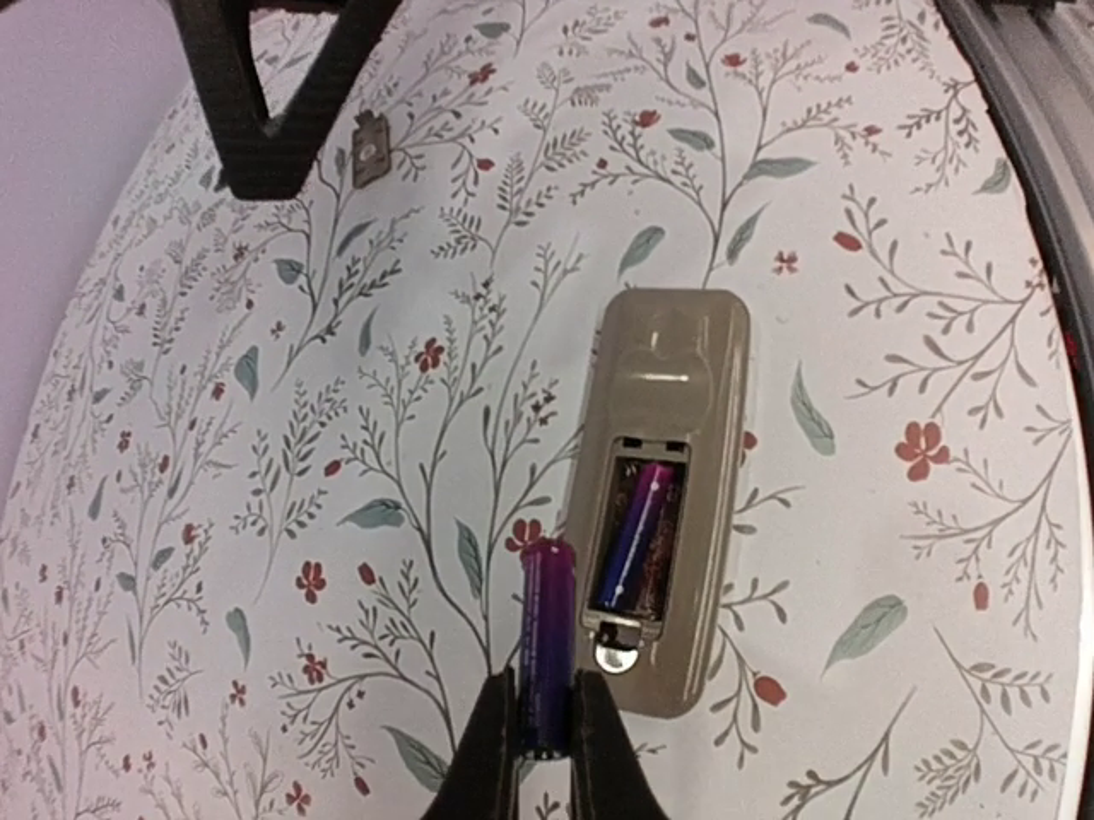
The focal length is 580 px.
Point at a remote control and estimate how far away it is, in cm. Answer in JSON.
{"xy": [667, 412], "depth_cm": 16.7}
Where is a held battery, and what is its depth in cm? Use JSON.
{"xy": [549, 624], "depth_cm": 9.2}
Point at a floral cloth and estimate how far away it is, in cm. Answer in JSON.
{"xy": [257, 513], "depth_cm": 24.0}
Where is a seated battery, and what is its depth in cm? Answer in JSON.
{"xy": [635, 537], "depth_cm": 15.9}
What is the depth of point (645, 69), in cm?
25.3
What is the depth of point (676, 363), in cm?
17.1
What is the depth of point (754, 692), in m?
0.148
